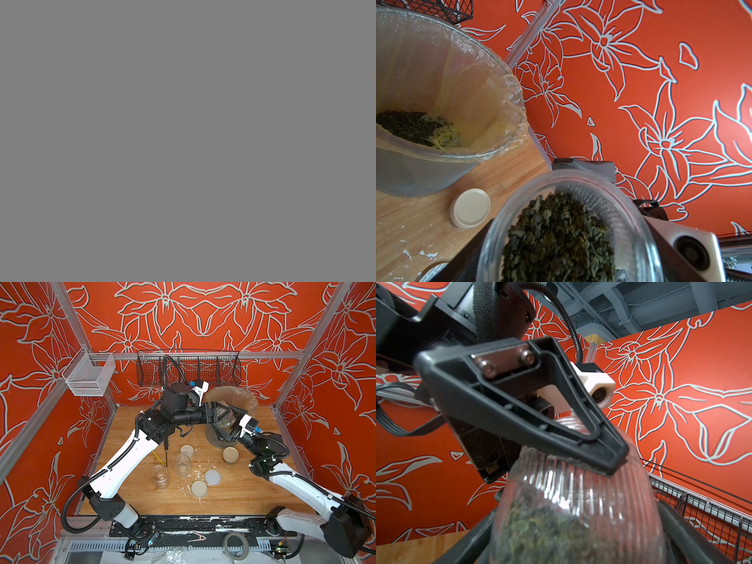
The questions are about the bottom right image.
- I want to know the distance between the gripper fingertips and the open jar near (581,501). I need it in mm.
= 35
